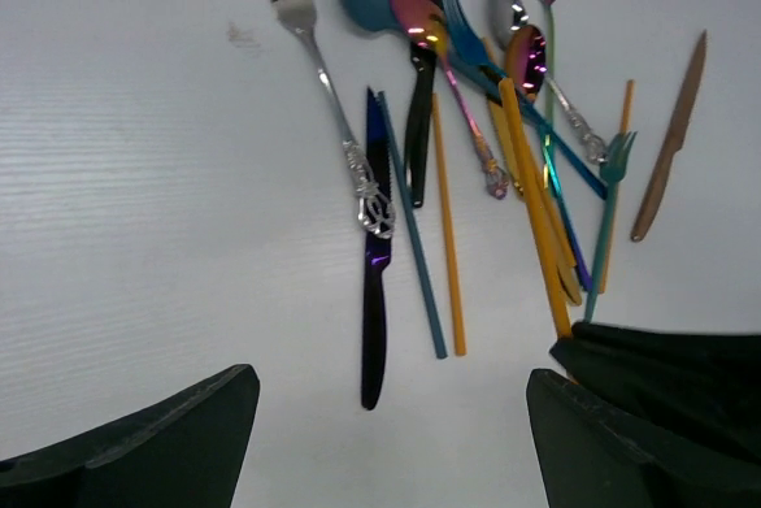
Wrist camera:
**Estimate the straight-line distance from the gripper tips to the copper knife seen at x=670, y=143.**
42.3 centimetres

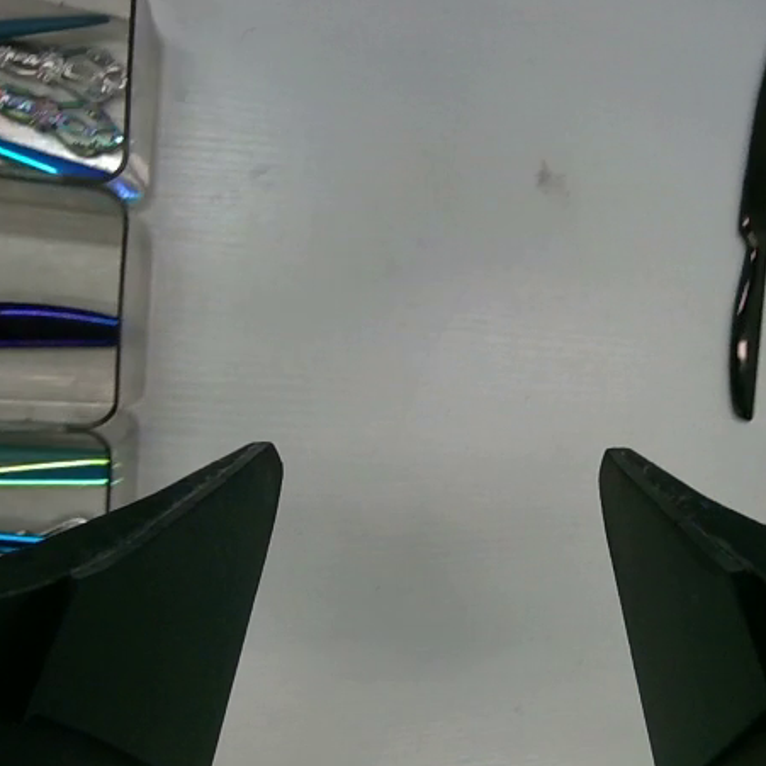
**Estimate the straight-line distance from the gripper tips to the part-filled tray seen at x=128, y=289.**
18.1 centimetres

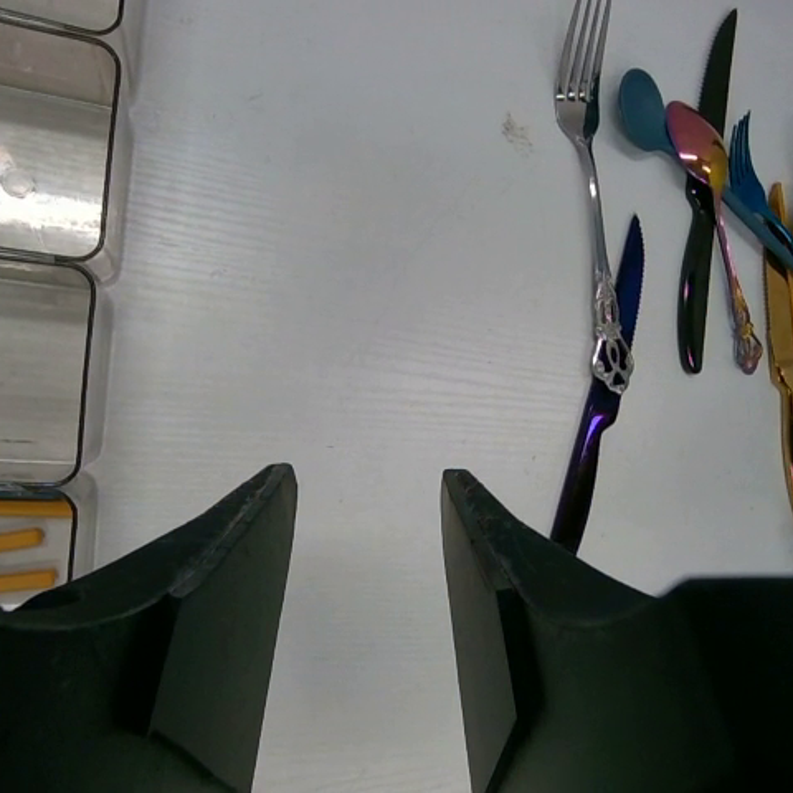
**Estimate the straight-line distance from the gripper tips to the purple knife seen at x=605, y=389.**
23.6 centimetres

